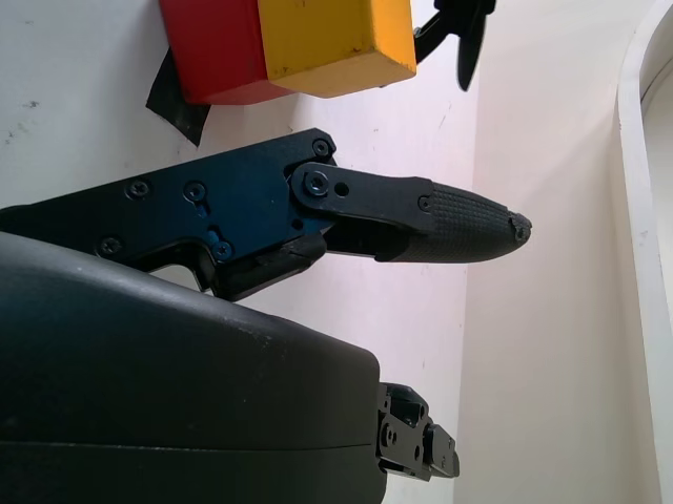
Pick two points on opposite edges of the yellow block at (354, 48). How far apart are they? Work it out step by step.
Real size ≈ 5.6 cm
Endpoints: (264, 48), (413, 48)
Size in pixels = 413 - 264 = 149 px
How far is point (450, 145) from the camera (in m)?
0.530
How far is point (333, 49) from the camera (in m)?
0.135
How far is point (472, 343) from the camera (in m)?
0.526
